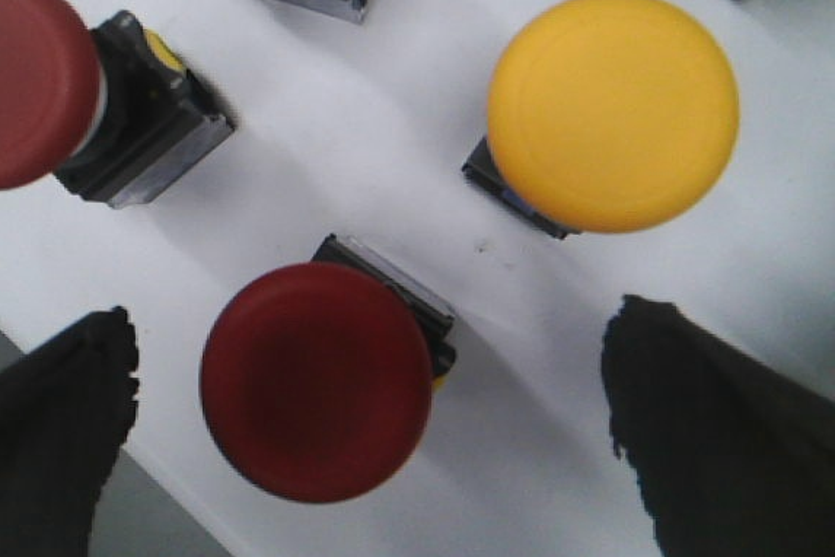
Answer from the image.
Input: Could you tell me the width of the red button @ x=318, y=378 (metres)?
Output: Approximately 0.037 m
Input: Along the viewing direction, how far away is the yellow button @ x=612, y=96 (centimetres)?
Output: Approximately 11.1 cm
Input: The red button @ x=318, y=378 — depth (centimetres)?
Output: Approximately 11.4 cm
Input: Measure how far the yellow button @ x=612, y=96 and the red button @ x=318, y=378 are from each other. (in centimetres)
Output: Approximately 6.4 cm
